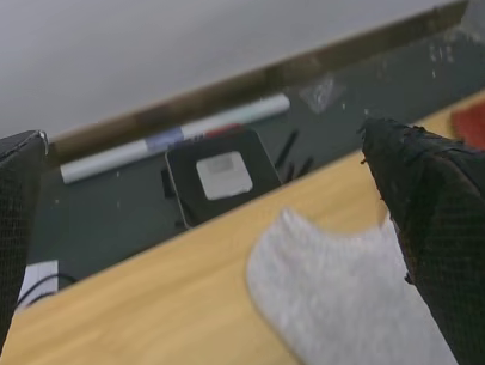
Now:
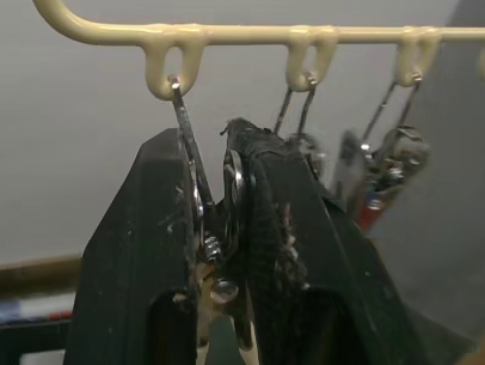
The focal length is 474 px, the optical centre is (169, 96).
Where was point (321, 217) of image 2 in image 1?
on the gripper
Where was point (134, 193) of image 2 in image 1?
on the gripper
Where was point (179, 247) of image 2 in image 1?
on the gripper
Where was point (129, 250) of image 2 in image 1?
on the gripper
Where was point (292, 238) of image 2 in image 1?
on the gripper
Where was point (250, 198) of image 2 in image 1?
on the gripper
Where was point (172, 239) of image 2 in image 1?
on the gripper
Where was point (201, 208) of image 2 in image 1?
on the gripper
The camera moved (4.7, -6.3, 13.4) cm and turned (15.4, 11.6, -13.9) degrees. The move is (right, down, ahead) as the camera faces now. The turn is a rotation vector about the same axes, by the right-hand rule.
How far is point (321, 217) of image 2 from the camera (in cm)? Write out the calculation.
Same point in image 1: it moves with the camera, so can't triangulate
Depth by eye ≈ 6.8 cm
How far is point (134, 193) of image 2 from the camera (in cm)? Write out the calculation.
Same point in image 1: it moves with the camera, so can't triangulate
Depth by eye ≈ 7.3 cm
